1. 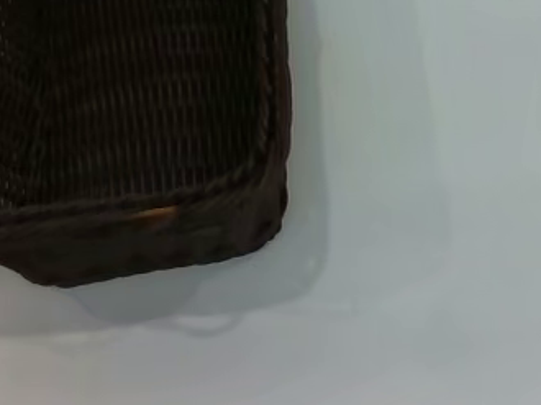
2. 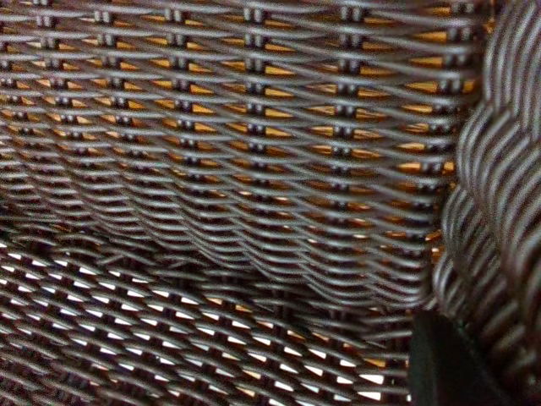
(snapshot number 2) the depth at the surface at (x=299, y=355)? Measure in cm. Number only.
20.2

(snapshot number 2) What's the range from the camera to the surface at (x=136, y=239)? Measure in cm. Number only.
23.2

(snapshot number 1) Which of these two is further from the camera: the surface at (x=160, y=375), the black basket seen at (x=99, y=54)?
black basket seen at (x=99, y=54)

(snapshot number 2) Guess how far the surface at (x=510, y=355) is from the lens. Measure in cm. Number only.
11.5

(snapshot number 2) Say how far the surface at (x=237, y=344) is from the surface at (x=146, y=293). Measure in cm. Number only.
4.8

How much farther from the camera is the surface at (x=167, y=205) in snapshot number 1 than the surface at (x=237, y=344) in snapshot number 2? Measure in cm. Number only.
24.6

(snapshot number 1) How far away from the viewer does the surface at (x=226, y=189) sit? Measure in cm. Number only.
45.8

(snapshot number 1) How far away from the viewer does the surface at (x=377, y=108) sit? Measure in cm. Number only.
58.2

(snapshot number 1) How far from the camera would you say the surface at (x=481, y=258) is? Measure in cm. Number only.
52.3

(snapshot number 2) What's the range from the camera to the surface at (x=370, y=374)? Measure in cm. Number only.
19.4

